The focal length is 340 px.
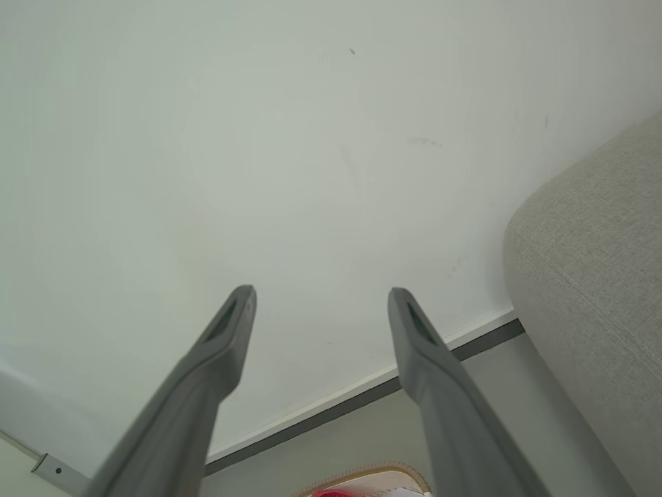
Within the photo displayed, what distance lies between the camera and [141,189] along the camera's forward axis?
55.9cm

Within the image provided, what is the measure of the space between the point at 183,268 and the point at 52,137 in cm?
28.8

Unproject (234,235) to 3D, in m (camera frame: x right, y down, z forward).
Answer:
(-0.175, -0.022, 0.591)

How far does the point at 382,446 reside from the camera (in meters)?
0.66

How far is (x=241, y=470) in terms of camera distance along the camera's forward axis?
0.84 m

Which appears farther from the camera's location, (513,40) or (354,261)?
(354,261)

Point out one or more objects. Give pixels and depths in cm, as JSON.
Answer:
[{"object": "seat", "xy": [658, 263], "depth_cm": 23.9}]

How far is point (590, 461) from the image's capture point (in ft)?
1.43

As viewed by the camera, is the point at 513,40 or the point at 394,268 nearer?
the point at 513,40

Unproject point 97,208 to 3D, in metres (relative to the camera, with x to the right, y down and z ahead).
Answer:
(-0.409, -0.071, 0.574)

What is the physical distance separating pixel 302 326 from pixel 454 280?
1.011 ft

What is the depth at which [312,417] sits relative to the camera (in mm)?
792

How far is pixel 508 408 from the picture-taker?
1.847 feet

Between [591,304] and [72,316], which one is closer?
[591,304]

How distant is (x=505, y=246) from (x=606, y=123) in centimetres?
26.6

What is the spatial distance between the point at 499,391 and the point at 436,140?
457 mm

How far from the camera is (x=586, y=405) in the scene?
0.990ft

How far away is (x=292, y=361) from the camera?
714 mm
